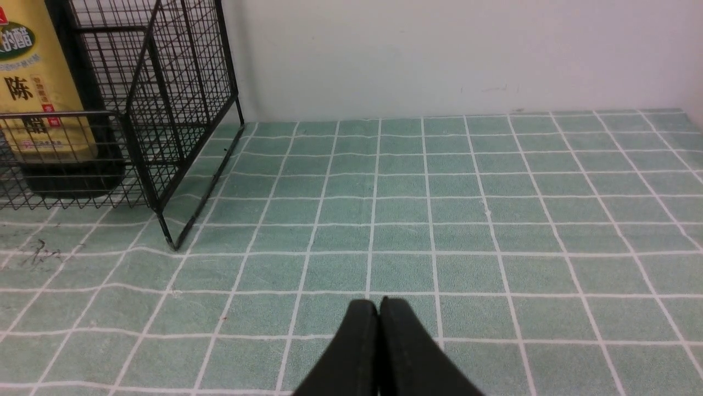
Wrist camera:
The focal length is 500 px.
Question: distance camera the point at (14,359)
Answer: 30.9 centimetres

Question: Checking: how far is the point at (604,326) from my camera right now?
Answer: 29.5 centimetres

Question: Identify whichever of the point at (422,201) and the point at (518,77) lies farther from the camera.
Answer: the point at (518,77)

